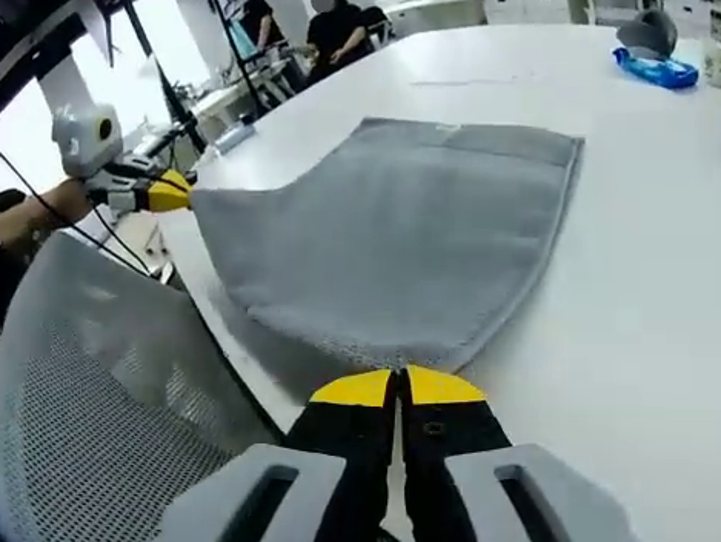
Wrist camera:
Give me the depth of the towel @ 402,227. 0.298 m.
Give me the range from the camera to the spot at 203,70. 3.602 m.
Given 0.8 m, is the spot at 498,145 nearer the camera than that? Yes.
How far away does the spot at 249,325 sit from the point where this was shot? 0.303 m.
